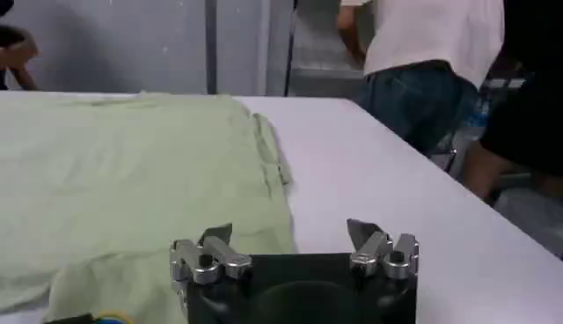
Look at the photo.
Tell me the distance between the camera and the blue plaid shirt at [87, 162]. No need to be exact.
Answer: This image doesn't seem to have a blue plaid shirt in it.
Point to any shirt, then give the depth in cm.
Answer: [132, 167], 38cm
